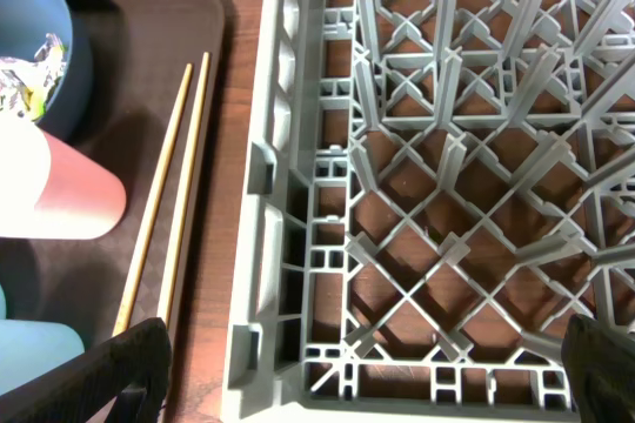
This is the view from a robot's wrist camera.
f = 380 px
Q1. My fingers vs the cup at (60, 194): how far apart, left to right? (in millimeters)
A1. About 197 millimeters left, I think.

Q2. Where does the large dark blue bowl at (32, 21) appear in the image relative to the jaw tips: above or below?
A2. In the image, the large dark blue bowl at (32, 21) is above the jaw tips.

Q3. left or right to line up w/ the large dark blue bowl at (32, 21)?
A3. My answer: left.

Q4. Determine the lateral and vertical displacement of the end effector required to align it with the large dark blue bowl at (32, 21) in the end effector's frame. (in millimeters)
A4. Move the gripper 302 millimeters left and 84 millimeters up.

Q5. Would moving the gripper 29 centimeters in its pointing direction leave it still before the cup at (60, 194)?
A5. no

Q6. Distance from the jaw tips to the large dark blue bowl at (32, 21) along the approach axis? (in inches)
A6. 11.9 inches or so.

